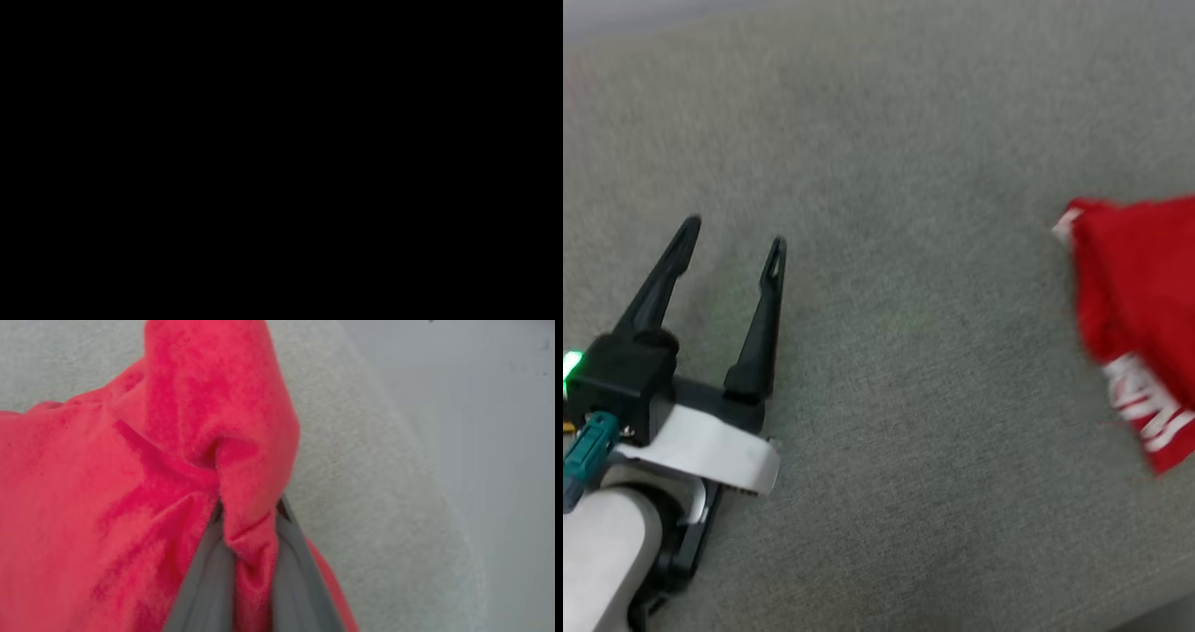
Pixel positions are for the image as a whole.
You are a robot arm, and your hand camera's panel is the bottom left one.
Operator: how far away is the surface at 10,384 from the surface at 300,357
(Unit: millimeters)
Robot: 190 mm.
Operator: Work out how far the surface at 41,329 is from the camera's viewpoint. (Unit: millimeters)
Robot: 172 mm.
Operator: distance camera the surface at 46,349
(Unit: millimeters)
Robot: 169 mm.
